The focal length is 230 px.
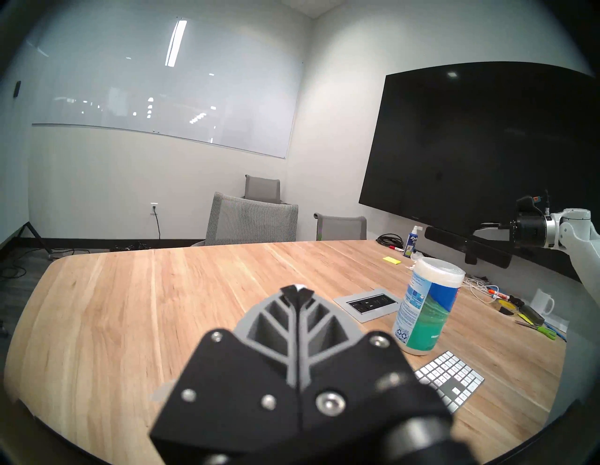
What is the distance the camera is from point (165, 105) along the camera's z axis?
203.9 centimetres

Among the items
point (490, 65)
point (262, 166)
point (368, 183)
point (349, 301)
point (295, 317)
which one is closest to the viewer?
point (295, 317)

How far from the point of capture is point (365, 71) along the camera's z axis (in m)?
1.805

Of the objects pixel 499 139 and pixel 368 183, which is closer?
pixel 499 139

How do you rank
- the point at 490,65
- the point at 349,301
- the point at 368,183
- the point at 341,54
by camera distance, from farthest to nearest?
the point at 341,54
the point at 368,183
the point at 490,65
the point at 349,301

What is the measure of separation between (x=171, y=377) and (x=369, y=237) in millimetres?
1657

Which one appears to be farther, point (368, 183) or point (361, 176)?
point (361, 176)

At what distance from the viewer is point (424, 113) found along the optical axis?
126.2 centimetres

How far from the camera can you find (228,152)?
2.507 metres

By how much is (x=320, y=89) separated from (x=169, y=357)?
2667 mm

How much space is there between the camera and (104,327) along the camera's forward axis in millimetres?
382

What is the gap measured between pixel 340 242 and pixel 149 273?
98.2 centimetres

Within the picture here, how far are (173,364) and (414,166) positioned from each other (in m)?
1.481

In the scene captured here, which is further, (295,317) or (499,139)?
(499,139)

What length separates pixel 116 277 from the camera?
55.3 centimetres

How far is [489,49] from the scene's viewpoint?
97.6 cm

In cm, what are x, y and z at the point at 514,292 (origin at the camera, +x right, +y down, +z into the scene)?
(110.7, 31.5, 97.6)

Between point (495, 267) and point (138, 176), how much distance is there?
2942 millimetres

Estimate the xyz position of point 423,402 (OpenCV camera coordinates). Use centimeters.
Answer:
(3.1, 4.2, 4.8)

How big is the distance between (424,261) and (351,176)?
5.104ft

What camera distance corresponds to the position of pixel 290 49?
246.1 cm

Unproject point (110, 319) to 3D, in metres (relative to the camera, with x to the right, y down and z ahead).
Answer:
(-0.388, 0.183, 0.408)

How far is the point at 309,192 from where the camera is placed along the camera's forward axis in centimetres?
246.9
